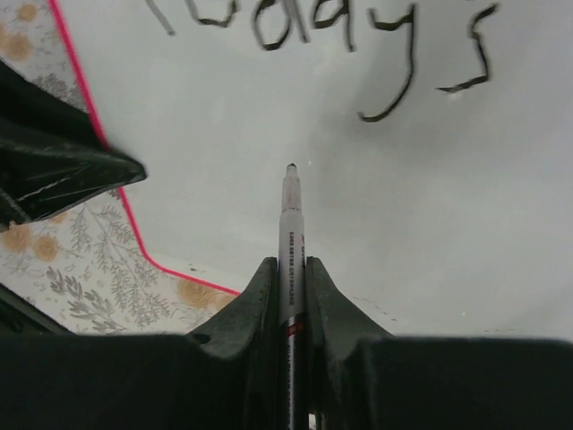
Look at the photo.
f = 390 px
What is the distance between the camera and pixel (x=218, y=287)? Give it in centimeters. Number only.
36.2
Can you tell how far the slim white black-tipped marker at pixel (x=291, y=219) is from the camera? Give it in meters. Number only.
0.151
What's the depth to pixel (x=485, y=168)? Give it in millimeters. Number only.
191
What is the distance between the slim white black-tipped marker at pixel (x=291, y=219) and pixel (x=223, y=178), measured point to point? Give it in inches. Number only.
4.7
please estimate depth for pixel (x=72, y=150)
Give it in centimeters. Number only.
23.9
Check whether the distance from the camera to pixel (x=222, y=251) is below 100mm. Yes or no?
No
